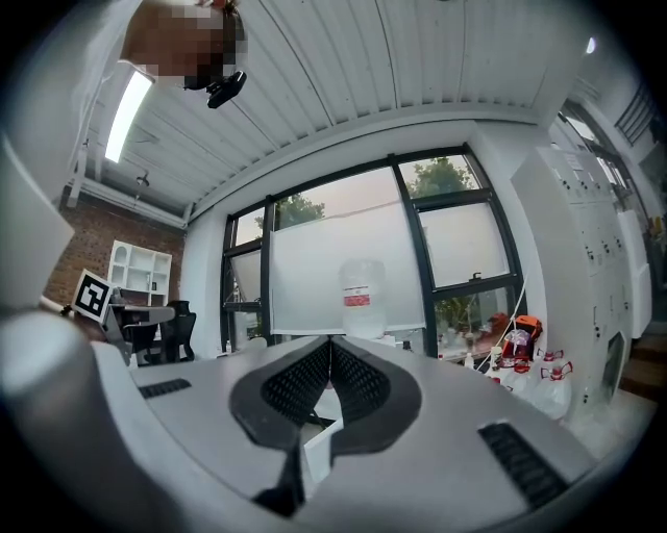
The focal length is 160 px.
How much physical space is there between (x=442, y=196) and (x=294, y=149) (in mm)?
1640

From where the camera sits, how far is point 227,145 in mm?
1409

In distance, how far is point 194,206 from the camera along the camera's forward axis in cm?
227.9

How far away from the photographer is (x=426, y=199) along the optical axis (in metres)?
1.31

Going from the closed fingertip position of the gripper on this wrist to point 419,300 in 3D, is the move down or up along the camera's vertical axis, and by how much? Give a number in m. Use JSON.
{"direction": "down", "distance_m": 0.289}

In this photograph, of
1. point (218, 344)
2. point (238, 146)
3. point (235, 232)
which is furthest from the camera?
point (235, 232)

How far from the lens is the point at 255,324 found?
1982 millimetres

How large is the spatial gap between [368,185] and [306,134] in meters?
0.93

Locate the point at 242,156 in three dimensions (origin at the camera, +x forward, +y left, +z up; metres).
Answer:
(1.630, 1.175, 1.343)

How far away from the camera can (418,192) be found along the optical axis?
144.4 cm

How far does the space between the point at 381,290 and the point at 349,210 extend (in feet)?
3.65

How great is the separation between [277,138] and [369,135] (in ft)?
3.40

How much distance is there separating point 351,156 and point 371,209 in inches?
26.48

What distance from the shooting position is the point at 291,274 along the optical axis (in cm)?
175.9

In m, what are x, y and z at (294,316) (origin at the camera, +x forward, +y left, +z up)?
(1.650, 0.437, -0.615)

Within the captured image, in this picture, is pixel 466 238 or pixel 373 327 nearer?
pixel 373 327

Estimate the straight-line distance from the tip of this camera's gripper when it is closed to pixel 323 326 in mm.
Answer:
1542

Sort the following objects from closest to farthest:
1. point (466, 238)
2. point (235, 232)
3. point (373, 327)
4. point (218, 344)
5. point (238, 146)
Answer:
1. point (373, 327)
2. point (466, 238)
3. point (238, 146)
4. point (218, 344)
5. point (235, 232)

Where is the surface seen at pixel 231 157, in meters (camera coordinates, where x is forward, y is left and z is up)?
(1.599, 1.315, 1.336)

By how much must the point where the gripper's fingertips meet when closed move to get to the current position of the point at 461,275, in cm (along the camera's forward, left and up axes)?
(103.8, -110.6, -6.9)

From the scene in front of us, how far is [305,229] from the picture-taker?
1.81 meters

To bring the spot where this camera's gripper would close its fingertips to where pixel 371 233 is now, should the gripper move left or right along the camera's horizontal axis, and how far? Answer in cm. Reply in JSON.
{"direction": "right", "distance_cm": 37.7}

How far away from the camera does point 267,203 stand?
202.8cm

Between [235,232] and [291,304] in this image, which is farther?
[235,232]

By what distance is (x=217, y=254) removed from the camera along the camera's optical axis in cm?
210.1

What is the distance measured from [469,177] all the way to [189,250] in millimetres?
4265

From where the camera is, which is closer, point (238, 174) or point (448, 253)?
point (448, 253)
